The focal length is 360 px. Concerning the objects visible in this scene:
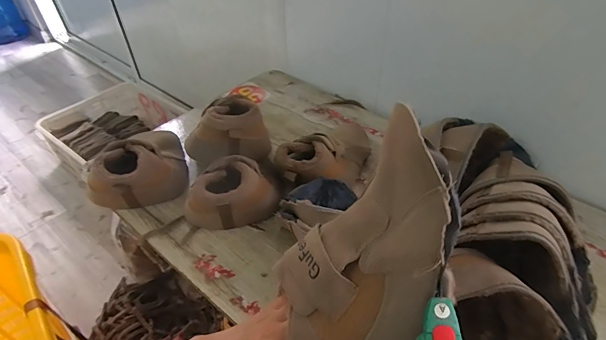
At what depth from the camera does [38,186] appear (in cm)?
162.4

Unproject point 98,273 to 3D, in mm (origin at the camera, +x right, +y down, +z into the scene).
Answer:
(-676, 343, 1252)

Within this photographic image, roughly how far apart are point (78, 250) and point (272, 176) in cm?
103.1

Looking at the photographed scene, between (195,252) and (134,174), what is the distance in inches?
6.68

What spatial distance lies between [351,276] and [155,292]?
1025 mm

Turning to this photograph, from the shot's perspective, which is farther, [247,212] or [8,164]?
[8,164]

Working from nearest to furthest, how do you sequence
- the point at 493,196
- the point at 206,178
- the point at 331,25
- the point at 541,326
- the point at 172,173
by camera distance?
the point at 541,326 → the point at 493,196 → the point at 206,178 → the point at 172,173 → the point at 331,25

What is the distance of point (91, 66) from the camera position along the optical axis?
8.267 ft

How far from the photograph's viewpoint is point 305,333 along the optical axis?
299 mm

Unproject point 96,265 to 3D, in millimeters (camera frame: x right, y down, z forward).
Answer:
(-699, 325, 1284)

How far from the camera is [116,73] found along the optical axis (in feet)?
8.203

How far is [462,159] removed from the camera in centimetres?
63.6

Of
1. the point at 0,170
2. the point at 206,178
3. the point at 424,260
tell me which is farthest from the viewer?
the point at 0,170

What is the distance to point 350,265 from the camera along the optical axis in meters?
0.289

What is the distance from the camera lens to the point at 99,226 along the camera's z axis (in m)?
1.431

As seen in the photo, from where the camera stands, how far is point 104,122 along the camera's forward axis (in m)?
1.787

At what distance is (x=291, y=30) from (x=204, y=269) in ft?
2.372

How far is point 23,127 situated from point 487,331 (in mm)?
2451

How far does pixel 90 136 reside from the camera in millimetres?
1512

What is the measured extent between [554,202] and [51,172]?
6.488 feet

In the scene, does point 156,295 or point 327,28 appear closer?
point 327,28

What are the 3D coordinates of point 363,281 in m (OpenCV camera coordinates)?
(0.048, 0.088, 0.283)

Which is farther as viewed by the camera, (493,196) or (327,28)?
(327,28)
